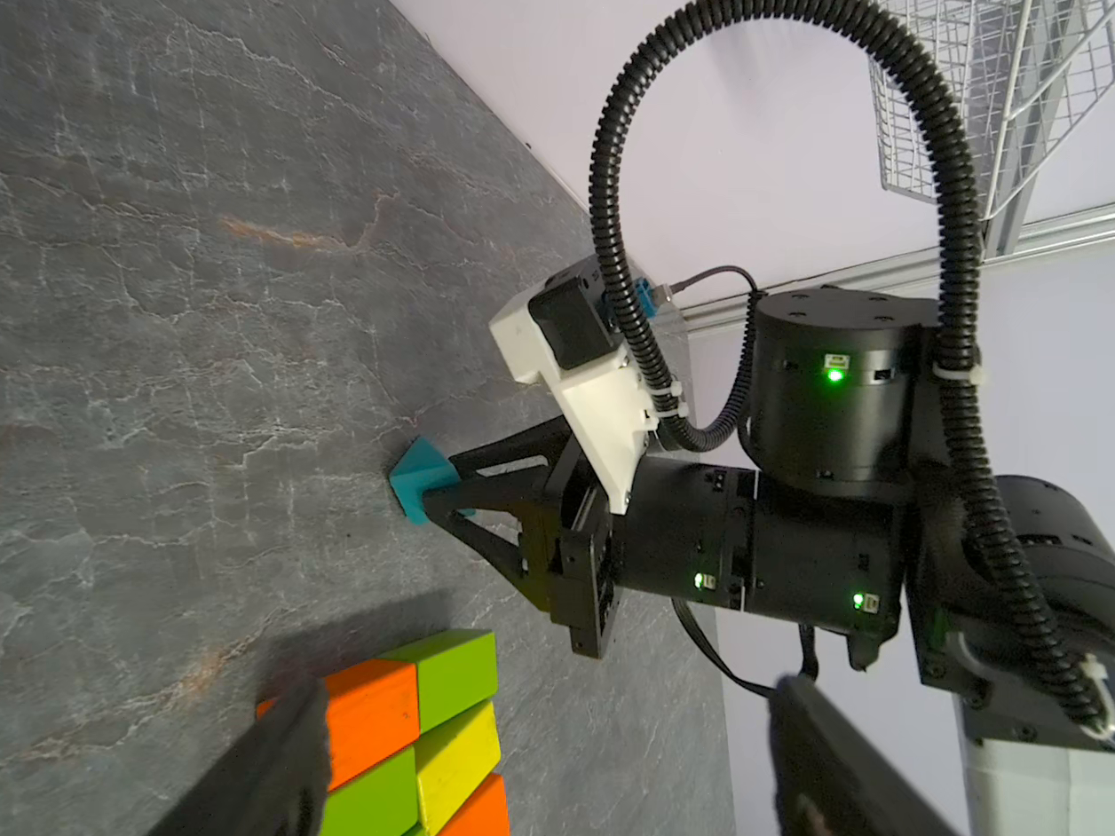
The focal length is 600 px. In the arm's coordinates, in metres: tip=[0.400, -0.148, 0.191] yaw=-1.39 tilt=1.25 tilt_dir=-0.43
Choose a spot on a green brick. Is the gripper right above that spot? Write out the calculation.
Green brick: pixel (454, 656)
Spot straight below the gripper: (27, 691)
Error right in the image ≈ 0.161 m
Error up in the image ≈ 0.009 m
Image right, in the arm's axes = (cos(yaw), sin(yaw)) = (cos(-1.39), sin(-1.39)) = (0.180, -0.984)
Image up, in the arm's axes = (-sin(yaw), cos(yaw)) = (0.984, 0.180)
Move = error right · image right + error up · image up = 0.161 · (0.180, -0.984) + 0.009 · (0.984, 0.180) = (0.038, -0.157) m
Goal = tip + move = (0.400, -0.148) + (0.038, -0.157) = (0.438, -0.305) m
Distance to move = √(0.038² + (-0.157)²) = 0.162 m
Lined up (within 0.02 m)? 0.162 ≥ 0.02, so no
